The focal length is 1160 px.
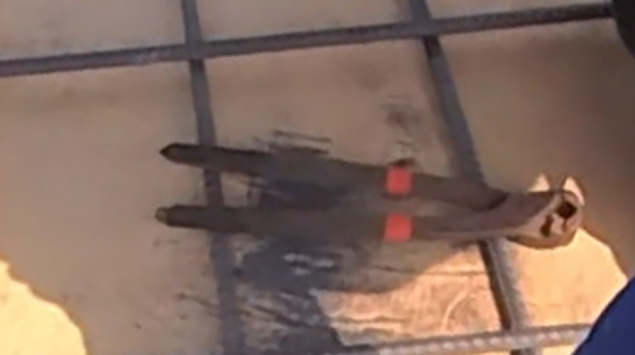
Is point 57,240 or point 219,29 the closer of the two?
point 57,240

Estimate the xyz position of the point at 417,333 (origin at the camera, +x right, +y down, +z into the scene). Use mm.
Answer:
(51, 80, 610)

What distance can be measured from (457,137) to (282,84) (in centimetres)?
10.7

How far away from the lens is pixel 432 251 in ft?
2.077

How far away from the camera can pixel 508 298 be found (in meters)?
0.615

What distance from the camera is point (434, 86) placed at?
2.286 ft

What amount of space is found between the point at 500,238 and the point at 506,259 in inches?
0.51

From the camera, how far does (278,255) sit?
629mm

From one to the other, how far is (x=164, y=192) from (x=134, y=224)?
0.026 metres

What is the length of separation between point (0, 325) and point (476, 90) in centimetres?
30.5

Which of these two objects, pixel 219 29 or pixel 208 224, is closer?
pixel 208 224

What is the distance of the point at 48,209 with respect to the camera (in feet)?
2.089

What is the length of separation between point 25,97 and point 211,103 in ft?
0.358

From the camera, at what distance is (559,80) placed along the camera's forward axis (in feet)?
2.324

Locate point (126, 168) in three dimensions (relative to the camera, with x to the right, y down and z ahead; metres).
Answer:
(-0.109, -0.005, 0.658)

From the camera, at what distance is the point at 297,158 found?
2.182 feet

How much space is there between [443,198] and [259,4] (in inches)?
6.85

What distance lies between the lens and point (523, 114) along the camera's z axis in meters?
0.693

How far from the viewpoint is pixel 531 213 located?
2.058ft

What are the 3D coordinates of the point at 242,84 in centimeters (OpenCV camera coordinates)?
(-4.5, -5.5, 69.0)

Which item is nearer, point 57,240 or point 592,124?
point 57,240
